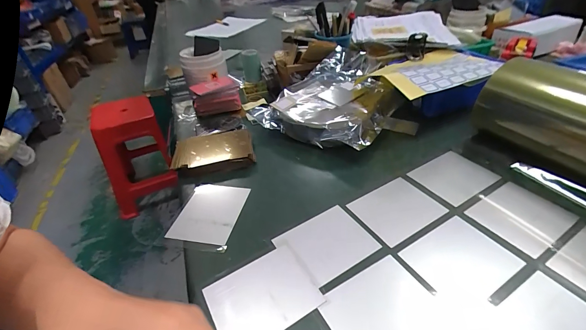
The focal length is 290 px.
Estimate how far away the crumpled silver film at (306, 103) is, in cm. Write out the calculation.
Edges: (266, 128), (369, 55)
Actual size ≈ 25.1 cm
Size in the image = √((369 - 266)² + (128 - 55)²) = 126 px
Depth = focal length × actual size / size in the image = 290 × 25.1 / 126 = 57.8 cm
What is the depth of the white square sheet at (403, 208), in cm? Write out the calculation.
Edges: (346, 205), (448, 210)
Actual size ≈ 12.9 cm
Size in the image = √((448 - 346)² + (210 - 205)²) = 102 px
Depth = focal length × actual size / size in the image = 290 × 12.9 / 102 = 36.7 cm
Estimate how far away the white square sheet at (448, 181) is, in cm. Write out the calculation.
Edges: (407, 174), (500, 177)
Actual size ≈ 13.3 cm
Size in the image = √((500 - 407)² + (177 - 174)²) = 93 px
Depth = focal length × actual size / size in the image = 290 × 13.3 / 93 = 41.5 cm
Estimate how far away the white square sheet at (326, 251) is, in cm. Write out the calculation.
Edges: (271, 240), (381, 247)
Actual size ≈ 12.6 cm
Size in the image = √((381 - 271)² + (247 - 240)²) = 110 px
Depth = focal length × actual size / size in the image = 290 × 12.6 / 110 = 33.2 cm
